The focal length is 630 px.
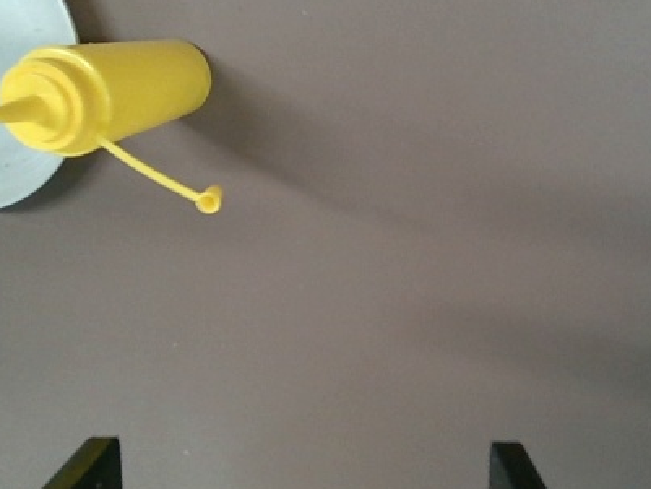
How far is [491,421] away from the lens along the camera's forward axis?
1.515ft

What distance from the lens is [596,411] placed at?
44.8 centimetres

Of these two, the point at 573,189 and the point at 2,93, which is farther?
the point at 573,189

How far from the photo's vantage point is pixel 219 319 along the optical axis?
461 mm

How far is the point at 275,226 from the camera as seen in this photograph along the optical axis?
0.429 metres

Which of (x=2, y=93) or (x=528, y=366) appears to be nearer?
(x=2, y=93)

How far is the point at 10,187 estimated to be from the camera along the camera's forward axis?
0.425 metres

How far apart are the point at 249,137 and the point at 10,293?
22.4cm

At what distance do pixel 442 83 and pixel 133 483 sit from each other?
40.1 centimetres

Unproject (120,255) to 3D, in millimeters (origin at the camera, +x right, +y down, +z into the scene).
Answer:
(-145, 8, 454)

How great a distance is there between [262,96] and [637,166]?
0.789 ft

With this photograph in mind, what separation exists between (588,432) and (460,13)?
311 millimetres

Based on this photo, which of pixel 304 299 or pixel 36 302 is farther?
pixel 36 302

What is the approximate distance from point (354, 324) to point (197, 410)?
14.6cm

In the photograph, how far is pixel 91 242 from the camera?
0.453m

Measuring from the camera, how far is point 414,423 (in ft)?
1.545

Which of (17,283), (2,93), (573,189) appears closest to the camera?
(2,93)

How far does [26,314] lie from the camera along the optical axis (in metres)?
0.482

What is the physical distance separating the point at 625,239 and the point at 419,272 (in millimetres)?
136

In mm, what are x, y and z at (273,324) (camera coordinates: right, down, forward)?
(-37, 57, 456)

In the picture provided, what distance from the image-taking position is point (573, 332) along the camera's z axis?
0.428 meters

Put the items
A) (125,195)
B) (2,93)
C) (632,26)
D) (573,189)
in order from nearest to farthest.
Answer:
(2,93) < (632,26) < (573,189) < (125,195)

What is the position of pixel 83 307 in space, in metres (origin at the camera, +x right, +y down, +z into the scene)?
(-0.179, 0.047, 0.473)
